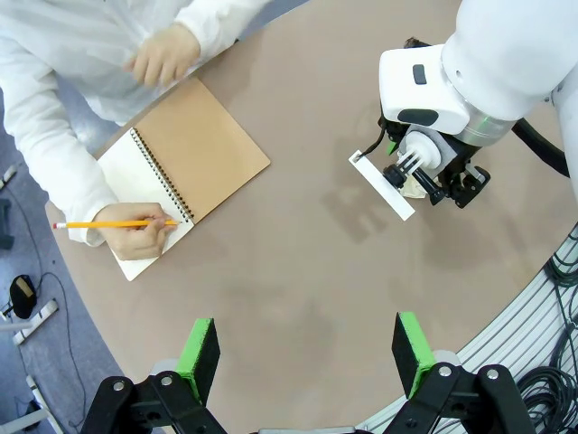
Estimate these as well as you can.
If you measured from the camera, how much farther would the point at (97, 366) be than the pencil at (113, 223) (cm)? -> It's 97 cm deeper.
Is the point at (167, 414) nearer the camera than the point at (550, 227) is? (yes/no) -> yes
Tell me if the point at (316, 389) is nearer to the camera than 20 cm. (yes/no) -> no
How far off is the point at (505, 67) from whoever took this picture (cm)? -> Maybe 16 cm.
